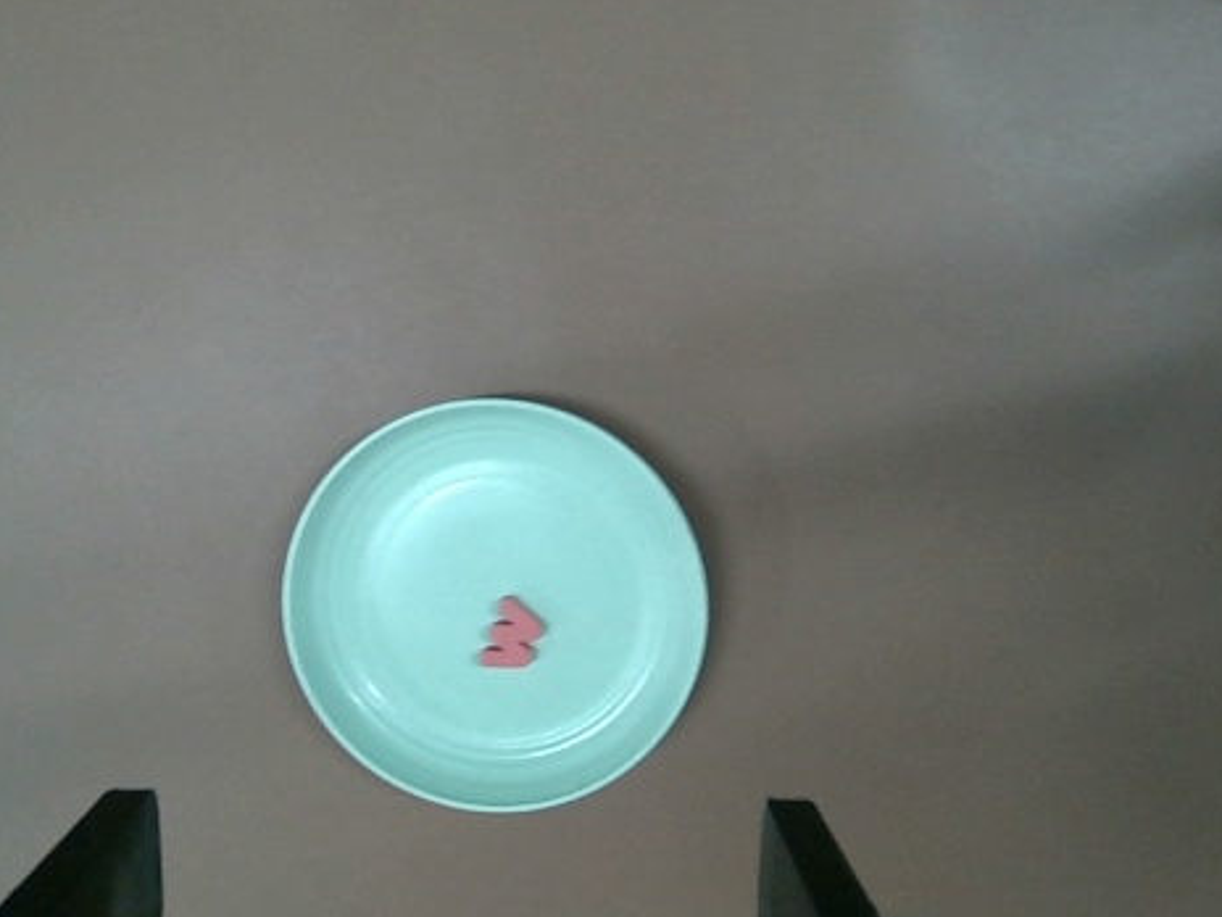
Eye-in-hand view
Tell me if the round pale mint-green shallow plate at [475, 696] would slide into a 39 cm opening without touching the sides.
yes
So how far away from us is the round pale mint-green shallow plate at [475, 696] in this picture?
50.5 cm
